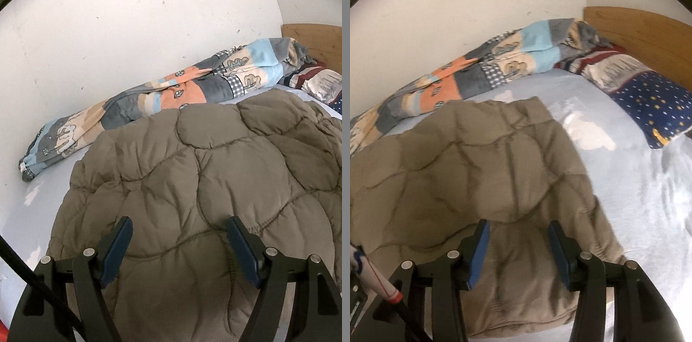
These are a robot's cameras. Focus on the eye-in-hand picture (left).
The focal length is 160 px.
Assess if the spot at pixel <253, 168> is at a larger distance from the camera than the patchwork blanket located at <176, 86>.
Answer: No
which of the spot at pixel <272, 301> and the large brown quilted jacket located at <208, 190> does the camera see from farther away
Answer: large brown quilted jacket located at <208, 190>
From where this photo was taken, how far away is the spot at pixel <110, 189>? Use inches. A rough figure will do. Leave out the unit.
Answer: 8
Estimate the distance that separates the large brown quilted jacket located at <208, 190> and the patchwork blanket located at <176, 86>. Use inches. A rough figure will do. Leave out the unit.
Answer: 25
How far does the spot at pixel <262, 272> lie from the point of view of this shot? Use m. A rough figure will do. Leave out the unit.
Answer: 0.06
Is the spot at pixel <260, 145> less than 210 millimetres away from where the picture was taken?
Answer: Yes
